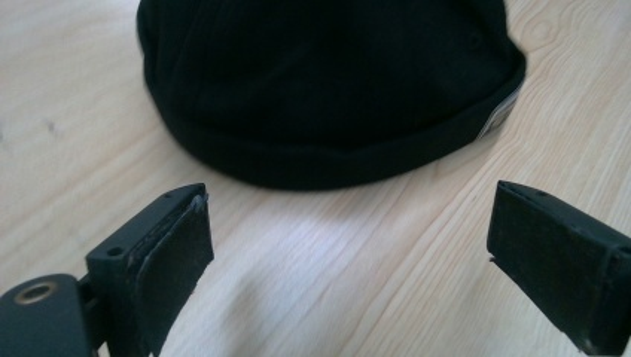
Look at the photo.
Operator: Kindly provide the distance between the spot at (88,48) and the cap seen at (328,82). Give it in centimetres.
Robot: The estimated distance from the cap seen at (328,82) to the spot at (88,48) is 17.3 cm.
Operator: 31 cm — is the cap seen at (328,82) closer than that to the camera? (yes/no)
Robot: yes
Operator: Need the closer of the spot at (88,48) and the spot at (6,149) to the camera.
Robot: Depth-wise, of the spot at (88,48) and the spot at (6,149), the nearer is the spot at (6,149).
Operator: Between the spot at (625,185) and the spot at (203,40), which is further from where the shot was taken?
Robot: From the camera's viewpoint, the farther of the spot at (203,40) and the spot at (625,185) is the spot at (625,185).
